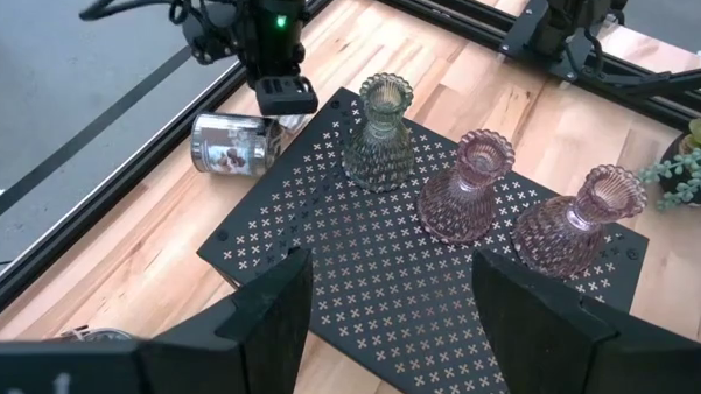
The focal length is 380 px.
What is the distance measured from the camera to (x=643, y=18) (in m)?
1.939

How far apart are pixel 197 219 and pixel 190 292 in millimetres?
91

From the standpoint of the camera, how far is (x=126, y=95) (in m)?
1.738

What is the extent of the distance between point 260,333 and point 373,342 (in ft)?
0.756

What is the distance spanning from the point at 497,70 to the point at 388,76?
397mm

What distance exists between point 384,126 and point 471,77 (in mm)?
369

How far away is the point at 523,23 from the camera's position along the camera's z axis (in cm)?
60.3

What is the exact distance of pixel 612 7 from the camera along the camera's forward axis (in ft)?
1.698

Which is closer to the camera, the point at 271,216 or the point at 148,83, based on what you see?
the point at 271,216

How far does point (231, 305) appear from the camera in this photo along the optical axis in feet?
0.230

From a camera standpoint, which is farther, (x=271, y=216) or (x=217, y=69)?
(x=217, y=69)

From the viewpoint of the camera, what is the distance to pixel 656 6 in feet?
6.510

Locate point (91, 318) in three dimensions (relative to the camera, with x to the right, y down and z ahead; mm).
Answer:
(-284, 134, 415)

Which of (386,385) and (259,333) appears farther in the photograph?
(386,385)

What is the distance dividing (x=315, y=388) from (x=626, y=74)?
640 millimetres

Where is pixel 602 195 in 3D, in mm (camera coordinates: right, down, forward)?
(169, -1, 247)

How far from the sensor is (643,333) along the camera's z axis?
0.058m

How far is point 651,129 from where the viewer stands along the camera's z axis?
0.545 m

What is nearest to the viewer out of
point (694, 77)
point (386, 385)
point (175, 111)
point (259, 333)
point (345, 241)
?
point (259, 333)

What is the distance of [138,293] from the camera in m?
0.429

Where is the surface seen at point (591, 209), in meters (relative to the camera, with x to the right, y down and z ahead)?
(0.164, 0.008, 0.250)

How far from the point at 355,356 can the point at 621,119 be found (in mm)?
545

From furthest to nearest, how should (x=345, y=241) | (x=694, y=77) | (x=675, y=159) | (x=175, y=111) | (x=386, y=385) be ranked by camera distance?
(x=175, y=111)
(x=694, y=77)
(x=675, y=159)
(x=386, y=385)
(x=345, y=241)
